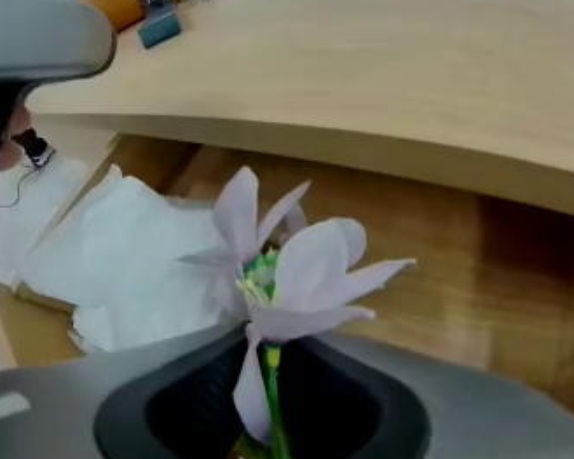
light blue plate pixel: Not in the image.
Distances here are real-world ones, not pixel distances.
distance the spot at 198,231 to the spot at 75,91: 21 centimeters.
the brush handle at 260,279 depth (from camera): Not in view.
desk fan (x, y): Not visible.
the spot at 447,112 range from camera: 6 centimeters.
